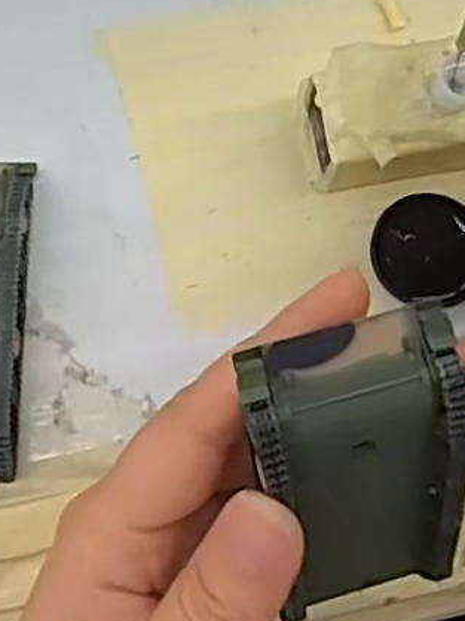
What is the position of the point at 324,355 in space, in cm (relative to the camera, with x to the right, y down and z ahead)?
(1.8, 0.8, 17.9)

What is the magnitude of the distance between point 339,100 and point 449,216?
60 millimetres

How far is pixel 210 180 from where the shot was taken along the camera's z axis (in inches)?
11.61

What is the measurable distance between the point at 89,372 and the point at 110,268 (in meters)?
0.033

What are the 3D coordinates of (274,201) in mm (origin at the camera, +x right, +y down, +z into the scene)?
(14, -36, 294)

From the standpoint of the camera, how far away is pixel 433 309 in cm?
18.2

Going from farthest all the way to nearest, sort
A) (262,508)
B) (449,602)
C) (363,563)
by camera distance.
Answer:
(449,602) > (363,563) > (262,508)

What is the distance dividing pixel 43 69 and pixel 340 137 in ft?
0.350

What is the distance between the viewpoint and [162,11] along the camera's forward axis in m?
0.301

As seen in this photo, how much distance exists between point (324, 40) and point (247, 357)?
0.531 feet

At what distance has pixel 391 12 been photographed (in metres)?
0.302

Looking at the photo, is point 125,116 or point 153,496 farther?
point 125,116

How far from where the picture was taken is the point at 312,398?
0.180 metres

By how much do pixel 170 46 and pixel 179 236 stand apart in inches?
2.63

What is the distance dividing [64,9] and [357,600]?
0.210m

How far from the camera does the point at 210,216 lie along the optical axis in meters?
0.294

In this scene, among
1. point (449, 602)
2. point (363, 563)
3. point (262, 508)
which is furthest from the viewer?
point (449, 602)

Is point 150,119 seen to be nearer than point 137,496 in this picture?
No

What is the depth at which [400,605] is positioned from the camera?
27.9 centimetres

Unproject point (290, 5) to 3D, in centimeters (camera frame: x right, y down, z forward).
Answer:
(2.0, -10.6, 30.4)

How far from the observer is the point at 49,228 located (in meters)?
0.291

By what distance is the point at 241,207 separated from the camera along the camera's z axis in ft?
0.965

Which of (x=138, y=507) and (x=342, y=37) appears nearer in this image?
(x=138, y=507)
